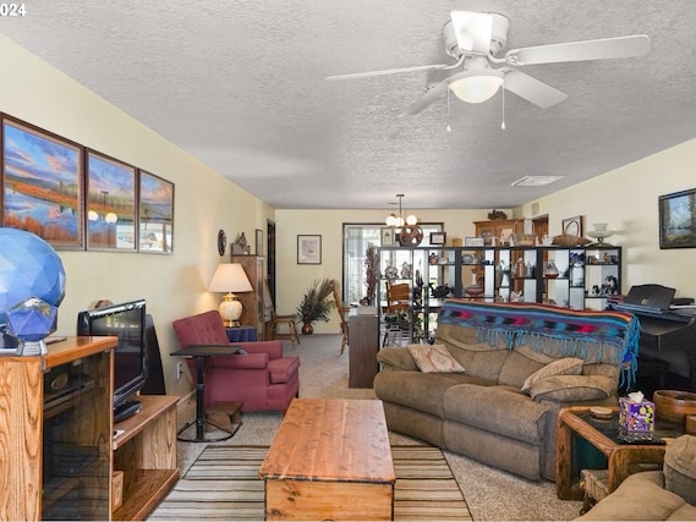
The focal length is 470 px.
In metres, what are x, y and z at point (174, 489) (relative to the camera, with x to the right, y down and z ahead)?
(-0.97, 1.29, 2.69)

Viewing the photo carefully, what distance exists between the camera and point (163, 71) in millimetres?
2493

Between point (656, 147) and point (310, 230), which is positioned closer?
point (656, 147)

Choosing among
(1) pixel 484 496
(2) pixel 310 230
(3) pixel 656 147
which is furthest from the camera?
(2) pixel 310 230

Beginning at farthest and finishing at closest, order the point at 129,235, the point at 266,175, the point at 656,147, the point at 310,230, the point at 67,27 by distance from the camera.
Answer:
the point at 310,230, the point at 266,175, the point at 656,147, the point at 129,235, the point at 67,27

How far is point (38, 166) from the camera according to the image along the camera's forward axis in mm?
2379

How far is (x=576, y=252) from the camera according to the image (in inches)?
191

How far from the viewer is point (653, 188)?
4.28 m

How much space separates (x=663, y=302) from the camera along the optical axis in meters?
3.73

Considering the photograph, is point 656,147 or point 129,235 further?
point 656,147

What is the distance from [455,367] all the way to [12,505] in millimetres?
2904

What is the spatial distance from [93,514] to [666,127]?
4.23 metres

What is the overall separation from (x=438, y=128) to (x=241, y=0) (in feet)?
6.73

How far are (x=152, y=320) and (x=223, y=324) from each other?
3.71 ft

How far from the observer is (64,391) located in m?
1.78

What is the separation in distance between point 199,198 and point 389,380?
8.61 feet

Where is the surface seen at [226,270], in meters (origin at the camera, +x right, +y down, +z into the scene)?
(-1.26, 0.10, 4.97)

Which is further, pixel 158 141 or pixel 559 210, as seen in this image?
pixel 559 210

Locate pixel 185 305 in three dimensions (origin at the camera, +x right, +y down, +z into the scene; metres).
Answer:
(-1.49, 0.40, 4.39)

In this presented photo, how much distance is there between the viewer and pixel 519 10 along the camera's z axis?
1.86m

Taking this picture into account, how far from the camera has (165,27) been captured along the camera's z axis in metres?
2.03

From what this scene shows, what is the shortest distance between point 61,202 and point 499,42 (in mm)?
2314

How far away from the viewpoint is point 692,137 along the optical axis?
3.68m
